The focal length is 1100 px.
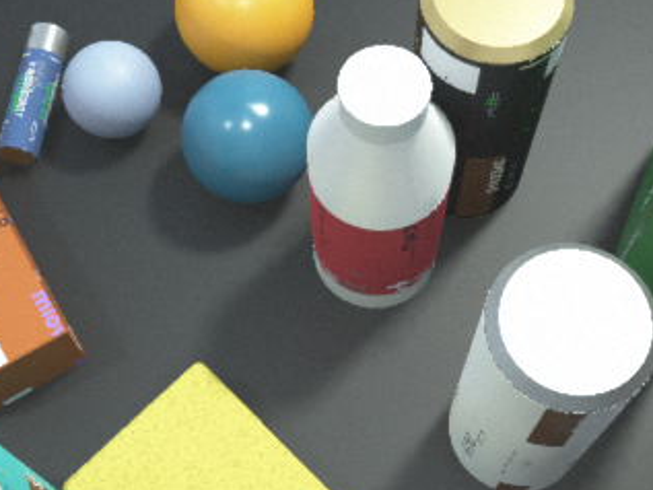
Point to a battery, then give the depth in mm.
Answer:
(33, 95), 490 mm

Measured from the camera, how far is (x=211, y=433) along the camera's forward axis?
42.0cm

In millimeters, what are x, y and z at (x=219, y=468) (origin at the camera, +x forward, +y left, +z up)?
(415, 40, -83)

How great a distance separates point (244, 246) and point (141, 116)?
0.235 ft

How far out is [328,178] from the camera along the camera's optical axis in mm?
378

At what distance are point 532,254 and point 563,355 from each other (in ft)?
0.11

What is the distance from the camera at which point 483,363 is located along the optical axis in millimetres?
337

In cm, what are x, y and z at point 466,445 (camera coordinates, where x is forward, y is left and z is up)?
(41.2, -5.2, -7.5)

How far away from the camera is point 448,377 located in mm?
454

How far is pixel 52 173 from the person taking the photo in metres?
0.49

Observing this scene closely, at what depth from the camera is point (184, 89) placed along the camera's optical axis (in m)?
0.51

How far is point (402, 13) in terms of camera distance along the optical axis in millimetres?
525

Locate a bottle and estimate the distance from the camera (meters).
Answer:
(380, 180), 0.369 meters

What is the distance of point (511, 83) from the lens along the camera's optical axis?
1.226 feet
